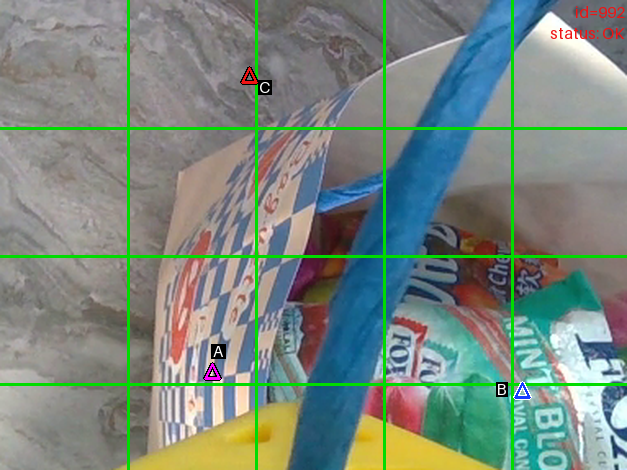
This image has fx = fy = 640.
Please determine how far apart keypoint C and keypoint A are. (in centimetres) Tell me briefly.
Straight line: 32.8 cm.
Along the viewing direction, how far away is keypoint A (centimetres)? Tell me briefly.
Close to 16.7 cm.
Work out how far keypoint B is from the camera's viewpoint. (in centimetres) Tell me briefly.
Roughly 23.3 cm.
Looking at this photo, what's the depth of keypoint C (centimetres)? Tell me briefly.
Estimated at 45.8 cm.
